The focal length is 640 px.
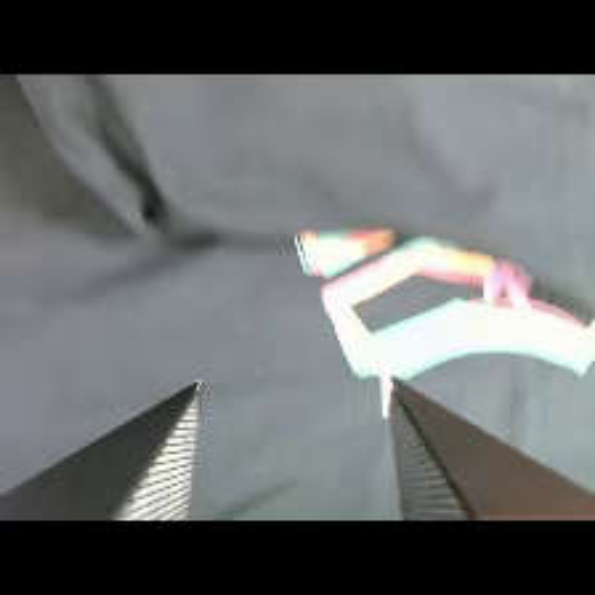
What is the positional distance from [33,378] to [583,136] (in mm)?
352

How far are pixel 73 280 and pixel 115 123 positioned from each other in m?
0.073

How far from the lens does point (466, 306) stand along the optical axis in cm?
38.6

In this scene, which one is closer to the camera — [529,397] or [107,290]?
[107,290]

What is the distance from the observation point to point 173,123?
29.8 centimetres

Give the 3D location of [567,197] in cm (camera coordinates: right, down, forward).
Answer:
(18.3, -6.9, 40.2)

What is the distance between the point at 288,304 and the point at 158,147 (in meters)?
0.103

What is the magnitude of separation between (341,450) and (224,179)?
0.545ft

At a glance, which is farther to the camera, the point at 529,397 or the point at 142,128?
the point at 529,397

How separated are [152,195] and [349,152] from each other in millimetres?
108

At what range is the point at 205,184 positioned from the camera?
30.9 centimetres

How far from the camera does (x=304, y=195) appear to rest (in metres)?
0.330

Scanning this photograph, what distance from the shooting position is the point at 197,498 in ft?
1.096

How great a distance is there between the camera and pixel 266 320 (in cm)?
33.4

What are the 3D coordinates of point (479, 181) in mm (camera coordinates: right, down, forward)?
(118, -74, 373)

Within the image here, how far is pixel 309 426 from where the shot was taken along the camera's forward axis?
355 mm

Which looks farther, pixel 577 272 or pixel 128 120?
pixel 577 272

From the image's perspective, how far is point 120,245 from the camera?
0.969 ft

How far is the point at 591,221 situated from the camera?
1.357 ft

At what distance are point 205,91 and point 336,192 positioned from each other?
8.5 centimetres

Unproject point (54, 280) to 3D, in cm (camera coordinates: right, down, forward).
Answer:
(-10.0, -1.2, 28.6)
